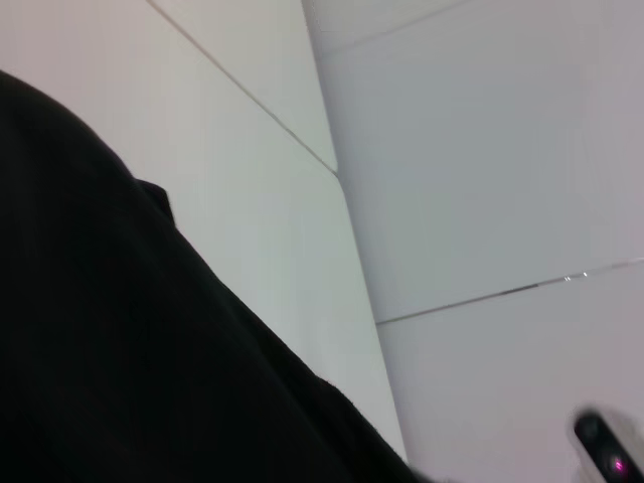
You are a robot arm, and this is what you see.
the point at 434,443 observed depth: 70.8 centimeters
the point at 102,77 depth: 31.1 centimeters
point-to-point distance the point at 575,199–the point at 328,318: 32.5 centimeters
